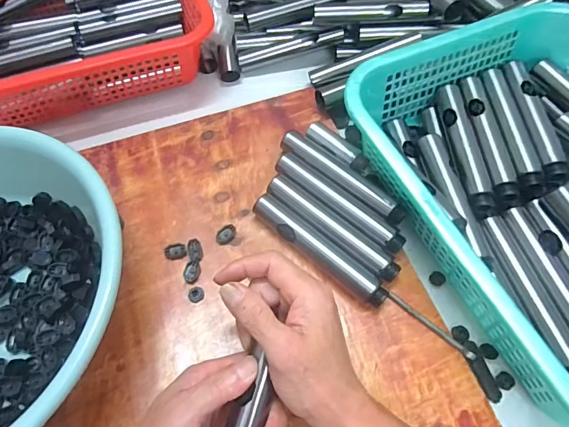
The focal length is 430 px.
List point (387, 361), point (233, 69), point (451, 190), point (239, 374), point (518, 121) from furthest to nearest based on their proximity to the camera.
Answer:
point (233, 69), point (518, 121), point (451, 190), point (387, 361), point (239, 374)

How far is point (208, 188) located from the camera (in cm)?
46.6

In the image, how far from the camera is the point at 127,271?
0.42m

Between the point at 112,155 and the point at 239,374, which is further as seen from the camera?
the point at 112,155

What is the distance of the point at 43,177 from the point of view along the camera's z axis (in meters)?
0.41

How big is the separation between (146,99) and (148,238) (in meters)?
0.21

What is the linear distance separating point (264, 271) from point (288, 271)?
18 millimetres

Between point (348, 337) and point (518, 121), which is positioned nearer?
point (348, 337)

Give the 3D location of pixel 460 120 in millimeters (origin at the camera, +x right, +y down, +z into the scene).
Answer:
(185, -99, 472)

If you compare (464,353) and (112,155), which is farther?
(112,155)

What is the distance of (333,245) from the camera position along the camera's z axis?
0.42m

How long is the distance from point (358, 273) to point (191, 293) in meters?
0.16

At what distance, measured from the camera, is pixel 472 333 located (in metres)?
0.41

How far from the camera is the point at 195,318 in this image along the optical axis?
395 millimetres

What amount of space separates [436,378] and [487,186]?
186mm

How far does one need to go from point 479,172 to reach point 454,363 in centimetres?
18.4

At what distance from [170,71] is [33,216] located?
0.768 ft

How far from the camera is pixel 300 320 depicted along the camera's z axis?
30.0cm

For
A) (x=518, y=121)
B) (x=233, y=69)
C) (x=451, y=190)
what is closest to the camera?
(x=451, y=190)

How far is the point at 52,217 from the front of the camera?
42.5 centimetres

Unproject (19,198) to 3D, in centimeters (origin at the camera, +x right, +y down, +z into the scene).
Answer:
(-28.4, -1.6, 43.1)

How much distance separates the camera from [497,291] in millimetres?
334

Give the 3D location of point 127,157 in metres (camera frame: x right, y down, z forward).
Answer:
(-0.186, -0.067, 0.485)
